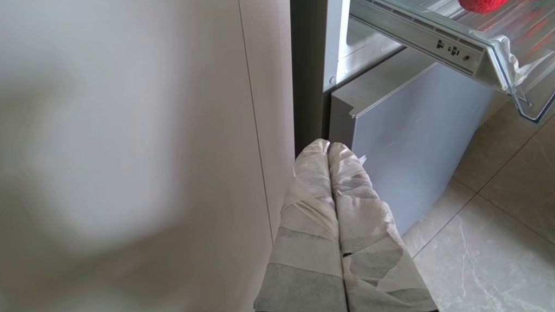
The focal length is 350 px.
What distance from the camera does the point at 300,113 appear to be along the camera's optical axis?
1.806ft

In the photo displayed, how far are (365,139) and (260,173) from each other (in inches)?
6.48

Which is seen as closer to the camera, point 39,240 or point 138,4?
point 138,4

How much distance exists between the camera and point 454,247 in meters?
1.16

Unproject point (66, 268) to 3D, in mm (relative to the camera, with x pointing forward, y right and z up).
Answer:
(394, -232, -124)

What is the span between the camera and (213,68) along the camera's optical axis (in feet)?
1.22

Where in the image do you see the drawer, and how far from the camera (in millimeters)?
(490, 56), 362 millimeters

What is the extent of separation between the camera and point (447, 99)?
66.7 cm

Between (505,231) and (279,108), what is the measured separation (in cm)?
110.6

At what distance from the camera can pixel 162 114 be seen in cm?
36.2

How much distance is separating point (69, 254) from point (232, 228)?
0.792ft

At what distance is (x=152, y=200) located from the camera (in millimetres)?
421

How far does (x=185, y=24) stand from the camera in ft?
1.06

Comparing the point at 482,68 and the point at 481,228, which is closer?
the point at 482,68

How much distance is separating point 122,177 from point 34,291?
158 millimetres

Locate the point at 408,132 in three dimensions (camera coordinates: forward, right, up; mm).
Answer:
(624, 235, 42)

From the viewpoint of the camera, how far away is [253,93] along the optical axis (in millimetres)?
430

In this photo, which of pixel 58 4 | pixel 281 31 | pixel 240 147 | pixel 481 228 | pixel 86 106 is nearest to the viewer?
pixel 58 4
